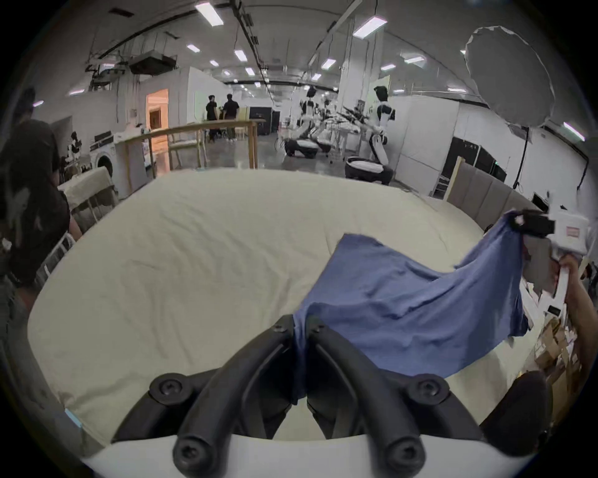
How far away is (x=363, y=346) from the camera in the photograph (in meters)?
0.182

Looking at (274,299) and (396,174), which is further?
(396,174)

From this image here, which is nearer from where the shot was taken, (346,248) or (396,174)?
(346,248)

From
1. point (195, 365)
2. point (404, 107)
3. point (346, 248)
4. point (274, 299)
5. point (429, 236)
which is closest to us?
point (195, 365)

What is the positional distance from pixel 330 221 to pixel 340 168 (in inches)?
115.76

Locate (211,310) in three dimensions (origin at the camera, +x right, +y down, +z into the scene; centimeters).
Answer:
(-14.4, 11.6, 25.3)

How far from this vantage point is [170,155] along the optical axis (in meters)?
2.083

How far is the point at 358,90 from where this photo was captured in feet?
12.887

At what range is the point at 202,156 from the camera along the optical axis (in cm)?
243.3

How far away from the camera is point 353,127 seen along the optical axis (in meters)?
3.055

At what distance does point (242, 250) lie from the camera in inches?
14.94

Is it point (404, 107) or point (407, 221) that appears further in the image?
point (404, 107)

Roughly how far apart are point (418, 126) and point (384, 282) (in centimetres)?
326.8

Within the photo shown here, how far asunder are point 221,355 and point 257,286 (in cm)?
13.7

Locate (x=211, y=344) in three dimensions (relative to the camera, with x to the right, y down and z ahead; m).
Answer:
(-0.127, 0.153, 0.207)

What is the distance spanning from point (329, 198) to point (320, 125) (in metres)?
4.440

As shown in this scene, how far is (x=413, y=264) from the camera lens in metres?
0.389

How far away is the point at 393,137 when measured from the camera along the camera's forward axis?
277.2 cm

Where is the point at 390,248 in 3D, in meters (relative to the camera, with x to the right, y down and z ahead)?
(0.244, 0.025, 0.437)

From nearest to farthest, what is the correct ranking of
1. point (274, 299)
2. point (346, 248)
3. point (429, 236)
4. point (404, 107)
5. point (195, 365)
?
point (195, 365) → point (274, 299) → point (346, 248) → point (429, 236) → point (404, 107)

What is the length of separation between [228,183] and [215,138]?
576.2cm

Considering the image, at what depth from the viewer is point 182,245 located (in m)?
0.364

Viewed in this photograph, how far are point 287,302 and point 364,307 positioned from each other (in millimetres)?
129
